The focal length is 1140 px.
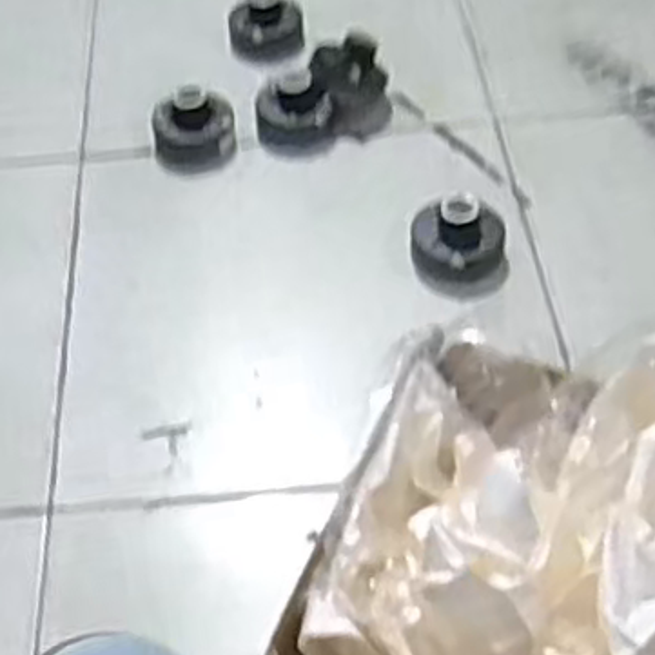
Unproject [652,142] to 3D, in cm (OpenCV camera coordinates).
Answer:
(29.0, -16.6, 104.0)

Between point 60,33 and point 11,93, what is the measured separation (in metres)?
0.10

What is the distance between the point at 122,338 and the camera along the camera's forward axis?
91.3 cm

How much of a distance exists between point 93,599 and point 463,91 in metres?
0.61

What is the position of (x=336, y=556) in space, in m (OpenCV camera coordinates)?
(0.004, 0.115, 0.578)

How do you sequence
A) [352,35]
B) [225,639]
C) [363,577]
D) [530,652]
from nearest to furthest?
[530,652] < [363,577] < [225,639] < [352,35]

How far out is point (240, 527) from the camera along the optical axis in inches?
31.04

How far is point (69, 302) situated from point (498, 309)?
0.35 metres

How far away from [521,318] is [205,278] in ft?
0.85

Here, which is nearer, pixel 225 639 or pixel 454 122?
pixel 225 639

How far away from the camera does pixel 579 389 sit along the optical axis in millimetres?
620

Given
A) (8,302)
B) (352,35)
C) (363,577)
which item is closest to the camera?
(363,577)

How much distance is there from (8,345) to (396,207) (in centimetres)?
35.2

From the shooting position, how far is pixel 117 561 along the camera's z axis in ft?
2.57

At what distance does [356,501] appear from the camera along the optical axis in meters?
0.59

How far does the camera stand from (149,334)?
915 millimetres

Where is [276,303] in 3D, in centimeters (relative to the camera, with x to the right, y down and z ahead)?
(-4.1, -1.9, 92.1)

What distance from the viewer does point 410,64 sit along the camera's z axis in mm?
1133

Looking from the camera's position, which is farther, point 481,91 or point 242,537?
point 481,91

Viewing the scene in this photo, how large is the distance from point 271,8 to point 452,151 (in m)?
0.25

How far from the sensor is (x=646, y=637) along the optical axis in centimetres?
50.4

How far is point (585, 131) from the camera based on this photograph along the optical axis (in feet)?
3.46

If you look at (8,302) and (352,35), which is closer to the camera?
(8,302)
